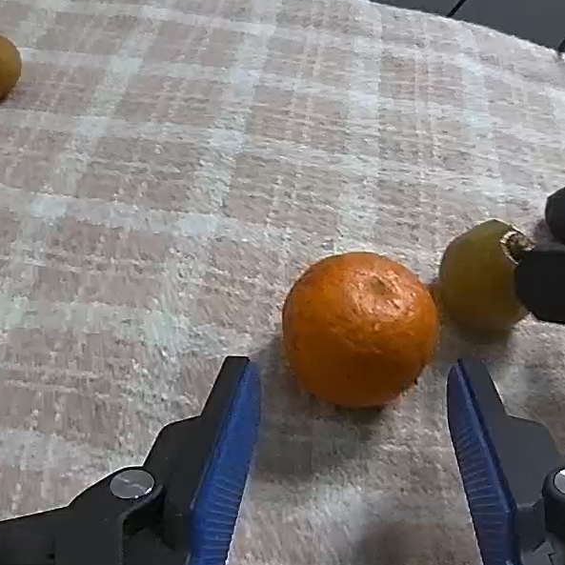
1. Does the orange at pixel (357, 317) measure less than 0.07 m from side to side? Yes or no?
yes
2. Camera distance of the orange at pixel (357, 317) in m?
0.130 m
